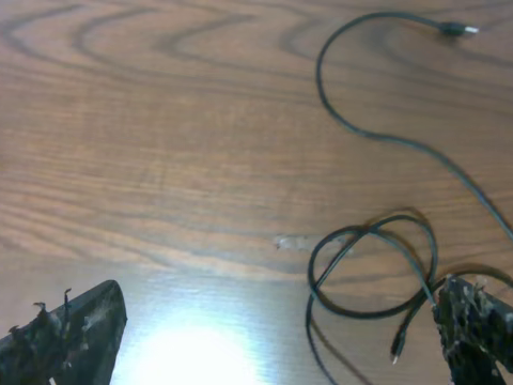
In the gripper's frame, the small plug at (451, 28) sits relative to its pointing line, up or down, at 0.077 m up.
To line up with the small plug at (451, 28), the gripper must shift right.
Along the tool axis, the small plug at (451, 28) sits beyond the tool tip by 0.329 m.
